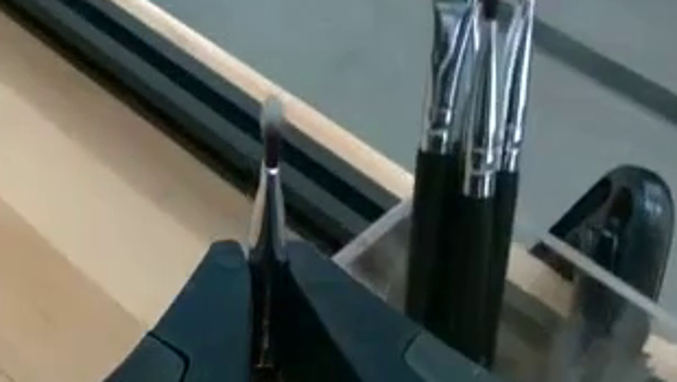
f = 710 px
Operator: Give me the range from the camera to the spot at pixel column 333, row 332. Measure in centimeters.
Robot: 7.7
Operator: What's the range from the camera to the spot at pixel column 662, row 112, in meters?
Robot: 1.460
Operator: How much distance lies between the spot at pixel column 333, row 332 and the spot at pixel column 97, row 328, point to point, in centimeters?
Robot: 13.5
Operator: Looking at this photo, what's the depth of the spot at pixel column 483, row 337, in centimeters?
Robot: 13.5
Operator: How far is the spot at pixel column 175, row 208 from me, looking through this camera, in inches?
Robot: 8.6
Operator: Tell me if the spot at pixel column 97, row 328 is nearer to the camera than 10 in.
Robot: yes
